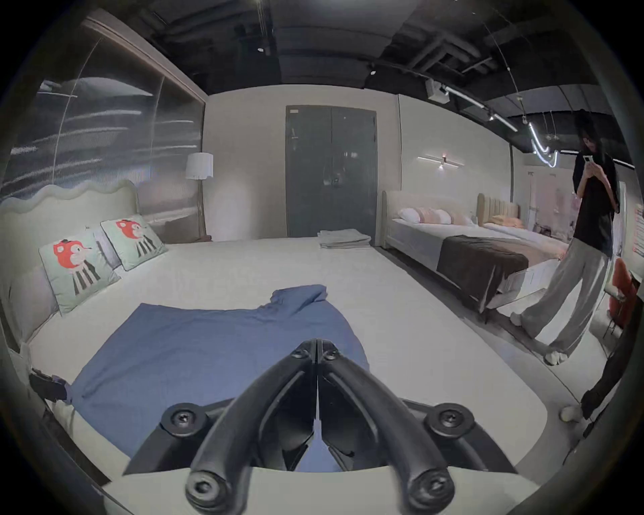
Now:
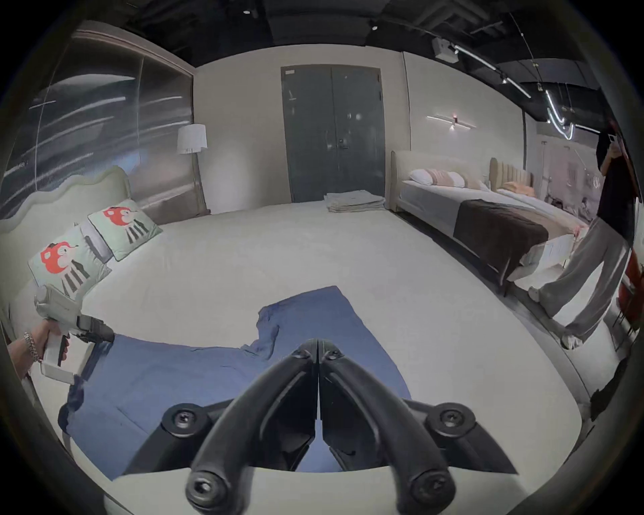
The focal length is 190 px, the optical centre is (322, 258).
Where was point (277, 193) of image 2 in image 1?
[274, 227]
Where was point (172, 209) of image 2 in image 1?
[176, 230]
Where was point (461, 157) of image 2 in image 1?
[449, 195]
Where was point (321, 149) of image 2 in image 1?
[317, 187]
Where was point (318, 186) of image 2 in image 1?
[312, 223]
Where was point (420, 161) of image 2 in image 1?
[409, 200]
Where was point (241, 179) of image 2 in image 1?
[241, 209]
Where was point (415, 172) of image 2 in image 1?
[404, 210]
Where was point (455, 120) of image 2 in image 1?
[444, 159]
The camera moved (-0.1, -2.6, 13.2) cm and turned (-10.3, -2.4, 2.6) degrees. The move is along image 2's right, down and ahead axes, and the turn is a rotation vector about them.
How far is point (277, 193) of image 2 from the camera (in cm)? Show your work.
Same point in image 1: (274, 227)
Lens distortion: small
With the camera's turn undone = (274, 227) rotated by (10.3, 2.4, -2.6) degrees = (278, 193)
Disparity in x = 278 - 277 = 1 px, too small to triangulate
Depth by eye ≈ 263.4 cm
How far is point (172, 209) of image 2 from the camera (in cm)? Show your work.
Same point in image 1: (176, 230)
Lens distortion: too large to triangulate
Depth by eye ≈ 174.2 cm
